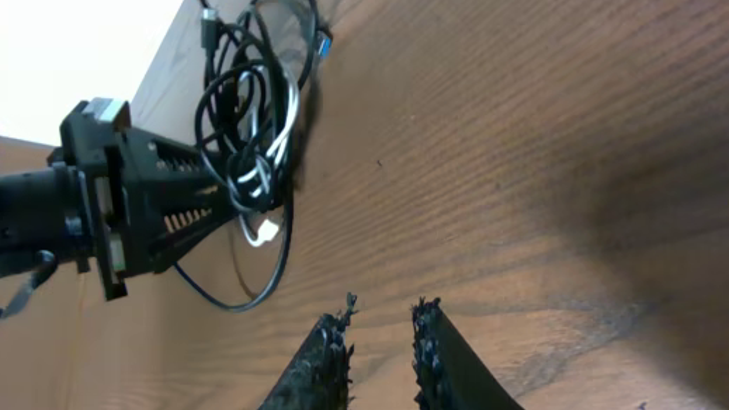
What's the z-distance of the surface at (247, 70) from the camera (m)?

0.328 m

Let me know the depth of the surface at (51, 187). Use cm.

23.9 cm

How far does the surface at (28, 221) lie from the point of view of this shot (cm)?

23.1 cm

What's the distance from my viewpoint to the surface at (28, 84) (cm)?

78.7 cm

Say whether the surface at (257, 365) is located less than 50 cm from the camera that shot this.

yes

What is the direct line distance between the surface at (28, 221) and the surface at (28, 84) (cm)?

73.1 cm

